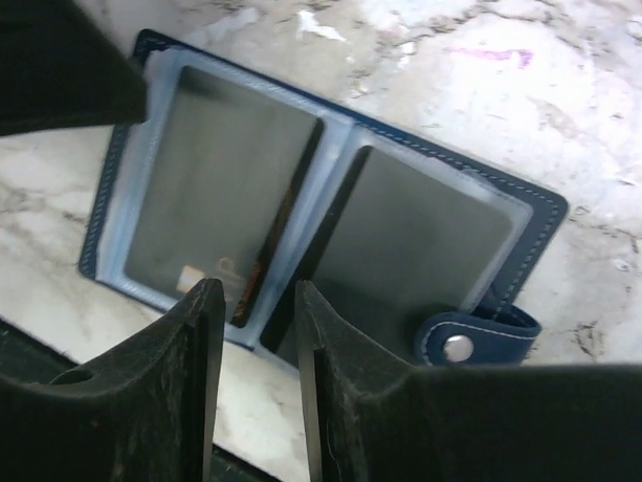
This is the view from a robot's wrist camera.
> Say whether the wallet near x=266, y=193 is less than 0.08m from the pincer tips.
Yep
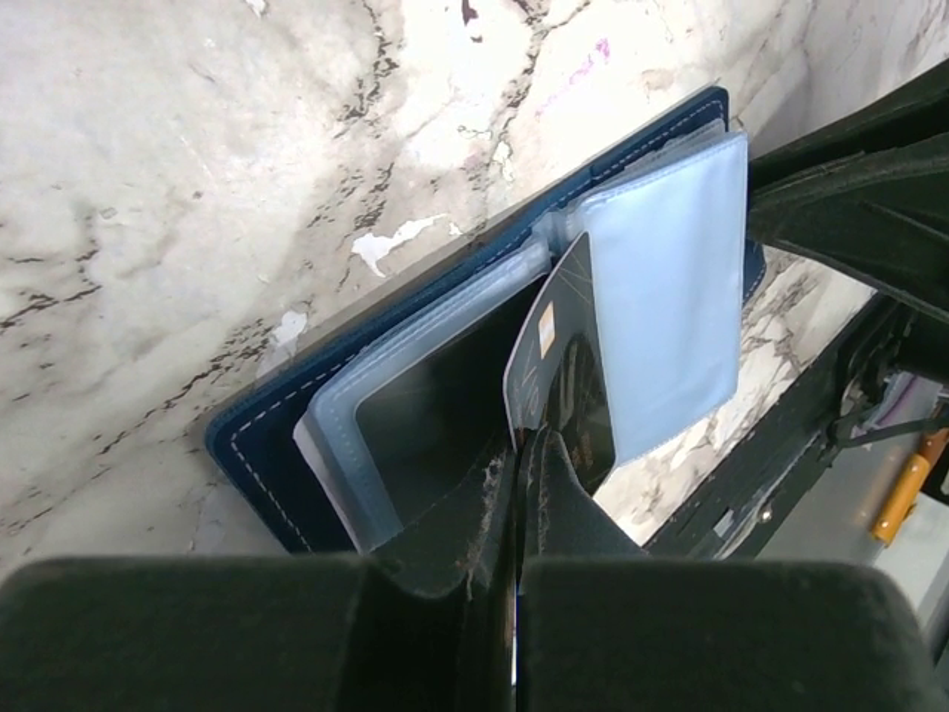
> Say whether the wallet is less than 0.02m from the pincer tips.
Nope
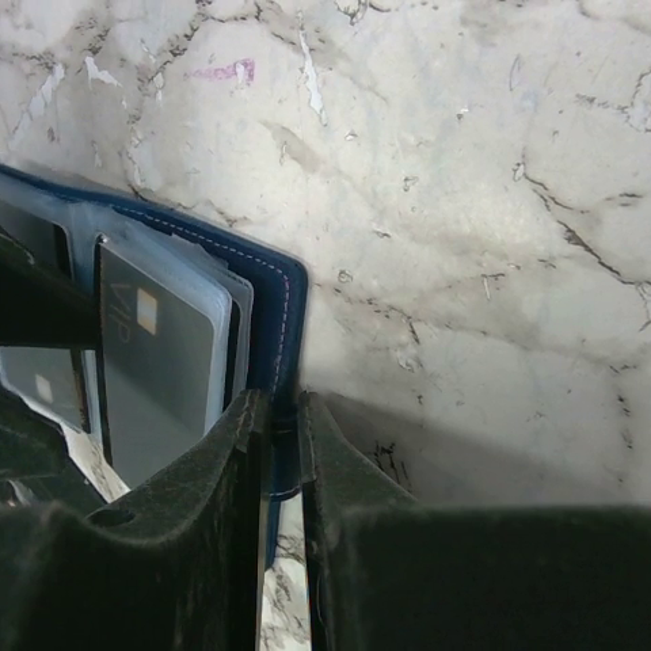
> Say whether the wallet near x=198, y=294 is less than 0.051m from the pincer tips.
Yep
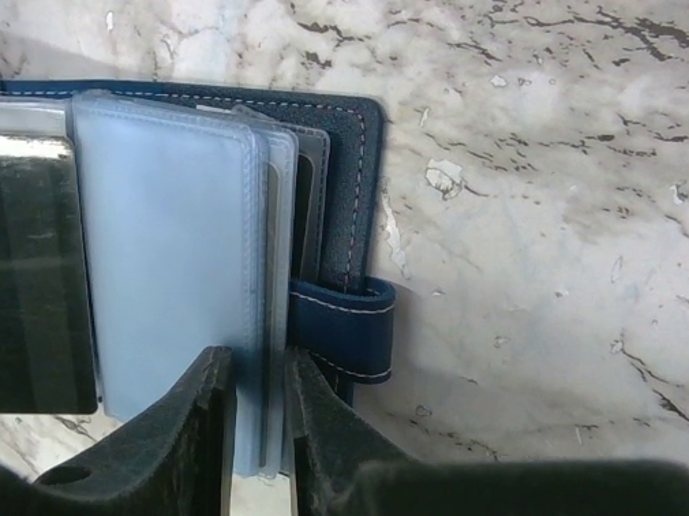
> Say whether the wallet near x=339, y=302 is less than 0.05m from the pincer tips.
Yep
